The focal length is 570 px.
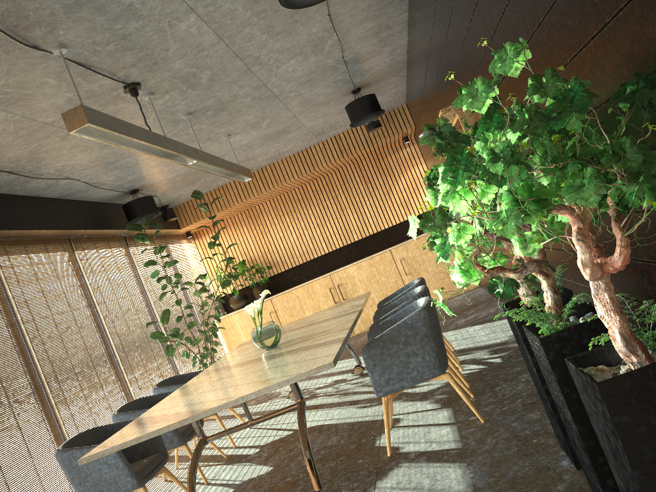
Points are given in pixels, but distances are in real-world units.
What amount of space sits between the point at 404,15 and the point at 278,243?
6.37 meters

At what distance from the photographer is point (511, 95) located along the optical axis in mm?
3309

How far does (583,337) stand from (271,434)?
4493 millimetres

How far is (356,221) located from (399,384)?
23.5 ft

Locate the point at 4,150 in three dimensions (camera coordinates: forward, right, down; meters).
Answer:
(5.02, -2.86, -0.84)

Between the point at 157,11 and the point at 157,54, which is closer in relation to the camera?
the point at 157,11

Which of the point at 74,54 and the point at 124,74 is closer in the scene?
the point at 74,54

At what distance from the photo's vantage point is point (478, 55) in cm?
366

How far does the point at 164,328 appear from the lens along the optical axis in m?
8.87

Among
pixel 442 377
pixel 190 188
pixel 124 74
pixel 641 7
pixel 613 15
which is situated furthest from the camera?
pixel 190 188

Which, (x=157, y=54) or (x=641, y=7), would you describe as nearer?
(x=641, y=7)

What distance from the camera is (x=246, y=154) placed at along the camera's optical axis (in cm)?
881

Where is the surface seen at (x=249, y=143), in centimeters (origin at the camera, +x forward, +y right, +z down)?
(819, -113, -148)

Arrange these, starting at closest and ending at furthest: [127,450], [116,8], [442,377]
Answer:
[116,8] < [442,377] < [127,450]

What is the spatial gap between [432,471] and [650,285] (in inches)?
74.9

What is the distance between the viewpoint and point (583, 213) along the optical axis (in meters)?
1.75

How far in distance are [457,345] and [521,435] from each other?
303 centimetres

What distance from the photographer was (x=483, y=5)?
123 inches

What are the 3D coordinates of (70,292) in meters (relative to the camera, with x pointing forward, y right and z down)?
(6.93, -3.14, 0.57)

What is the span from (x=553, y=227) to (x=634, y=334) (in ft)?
1.39

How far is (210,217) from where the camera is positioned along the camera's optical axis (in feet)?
29.3

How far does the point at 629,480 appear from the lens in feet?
5.65

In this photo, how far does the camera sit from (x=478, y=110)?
167 centimetres
